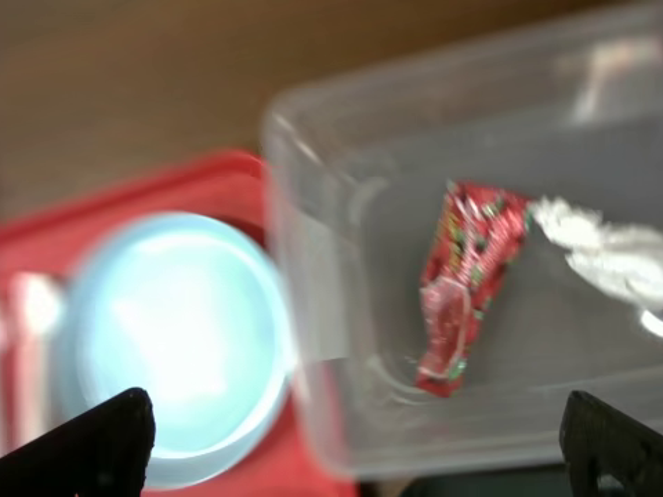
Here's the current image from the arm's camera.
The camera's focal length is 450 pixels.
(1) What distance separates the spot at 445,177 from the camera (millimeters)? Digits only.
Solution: 287
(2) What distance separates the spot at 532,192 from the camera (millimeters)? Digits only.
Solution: 272
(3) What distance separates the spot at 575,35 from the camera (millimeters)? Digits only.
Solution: 194
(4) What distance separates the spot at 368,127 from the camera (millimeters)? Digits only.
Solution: 247
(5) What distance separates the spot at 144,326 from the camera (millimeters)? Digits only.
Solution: 318
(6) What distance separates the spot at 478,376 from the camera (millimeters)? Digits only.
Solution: 265
